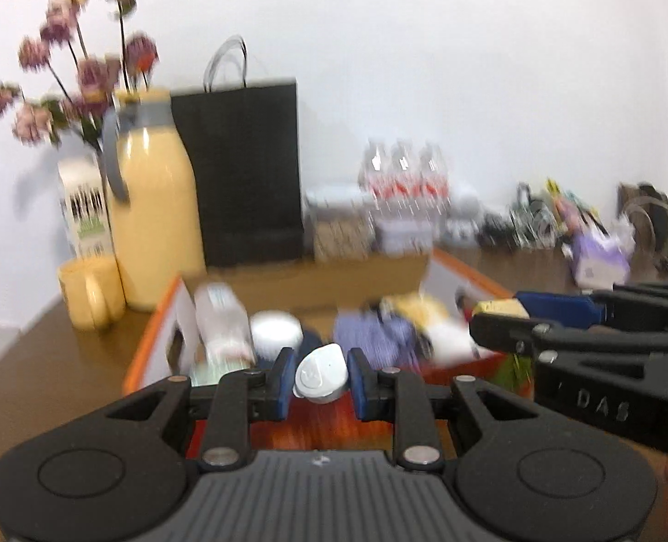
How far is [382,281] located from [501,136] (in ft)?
1.83

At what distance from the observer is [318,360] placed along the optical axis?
5.48 inches

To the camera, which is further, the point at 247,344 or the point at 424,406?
the point at 247,344

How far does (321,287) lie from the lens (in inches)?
16.74

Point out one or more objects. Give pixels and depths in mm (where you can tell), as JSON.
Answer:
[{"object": "box", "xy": [150, 332], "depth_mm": 248}, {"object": "white cap", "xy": [320, 374]}]

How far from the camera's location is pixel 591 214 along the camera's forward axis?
2.476 ft

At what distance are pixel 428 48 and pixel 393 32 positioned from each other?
3.38 inches

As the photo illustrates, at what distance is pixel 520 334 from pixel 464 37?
776 mm

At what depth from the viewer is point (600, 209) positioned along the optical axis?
84.2cm

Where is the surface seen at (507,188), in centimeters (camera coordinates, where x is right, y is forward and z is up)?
(43.8, 77.0, 20.6)

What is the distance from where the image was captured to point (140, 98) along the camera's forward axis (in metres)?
0.37

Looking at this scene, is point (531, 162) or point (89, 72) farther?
point (531, 162)

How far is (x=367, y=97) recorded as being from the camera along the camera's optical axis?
640 mm

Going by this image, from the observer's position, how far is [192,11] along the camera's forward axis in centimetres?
50.4

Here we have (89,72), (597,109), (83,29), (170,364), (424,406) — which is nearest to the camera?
(424,406)

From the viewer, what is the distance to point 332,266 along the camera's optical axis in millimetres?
419

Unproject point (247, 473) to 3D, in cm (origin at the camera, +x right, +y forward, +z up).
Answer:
(-1.5, 5.3, -3.7)

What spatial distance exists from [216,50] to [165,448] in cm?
71.2
